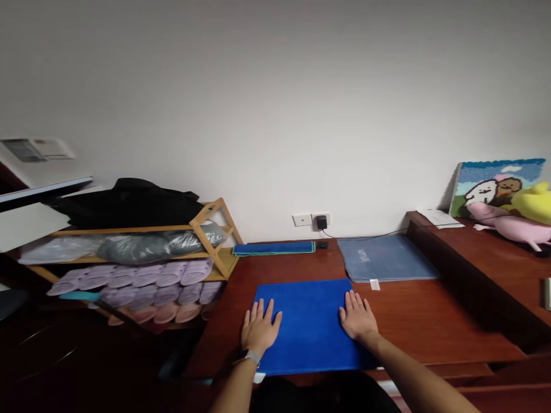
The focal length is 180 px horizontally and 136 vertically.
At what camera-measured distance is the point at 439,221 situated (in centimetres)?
67.4

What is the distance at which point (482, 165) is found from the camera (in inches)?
22.48

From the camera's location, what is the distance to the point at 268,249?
91.8cm

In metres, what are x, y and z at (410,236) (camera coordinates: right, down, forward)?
(0.671, 0.204, 0.812)

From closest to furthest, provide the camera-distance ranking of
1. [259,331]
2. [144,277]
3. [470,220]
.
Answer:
[259,331] → [470,220] → [144,277]

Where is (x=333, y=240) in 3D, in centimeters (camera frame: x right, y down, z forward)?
(29.2, 23.0, 88.8)

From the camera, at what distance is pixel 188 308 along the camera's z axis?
1058mm

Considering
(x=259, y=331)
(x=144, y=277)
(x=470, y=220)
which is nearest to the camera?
(x=259, y=331)

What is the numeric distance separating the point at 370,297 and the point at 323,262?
0.791 ft

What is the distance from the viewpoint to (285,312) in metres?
0.594

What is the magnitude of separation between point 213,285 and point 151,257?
1.217 feet

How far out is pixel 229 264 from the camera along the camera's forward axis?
0.909 m

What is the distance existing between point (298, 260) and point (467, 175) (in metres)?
0.837

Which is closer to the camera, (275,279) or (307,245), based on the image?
(275,279)

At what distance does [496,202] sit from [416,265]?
0.510m

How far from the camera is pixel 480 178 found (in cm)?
59.1

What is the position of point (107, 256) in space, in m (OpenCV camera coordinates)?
(-0.565, 0.228, 0.763)

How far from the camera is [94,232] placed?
2.678ft

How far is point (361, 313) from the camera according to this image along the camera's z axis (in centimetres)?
52.3

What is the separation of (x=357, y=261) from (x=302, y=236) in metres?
0.309

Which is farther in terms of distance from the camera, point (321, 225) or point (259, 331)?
point (321, 225)

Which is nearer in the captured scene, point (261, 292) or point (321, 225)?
point (261, 292)

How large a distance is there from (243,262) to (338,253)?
0.435 m
